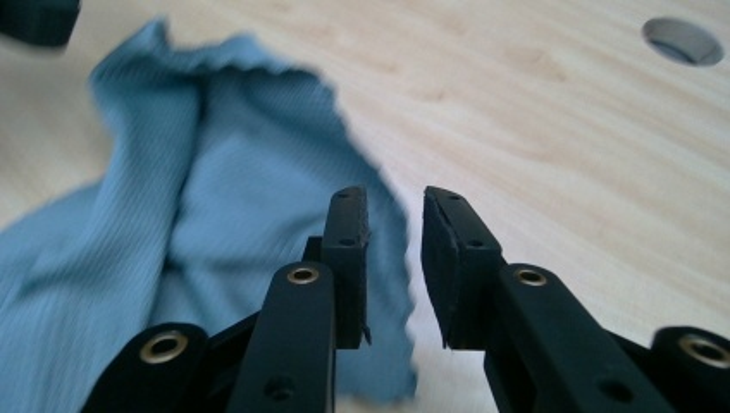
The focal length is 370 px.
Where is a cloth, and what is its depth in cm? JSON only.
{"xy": [216, 171], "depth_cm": 15.9}
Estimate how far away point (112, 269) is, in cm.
12.2
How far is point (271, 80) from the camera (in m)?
0.166
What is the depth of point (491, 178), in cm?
18.0
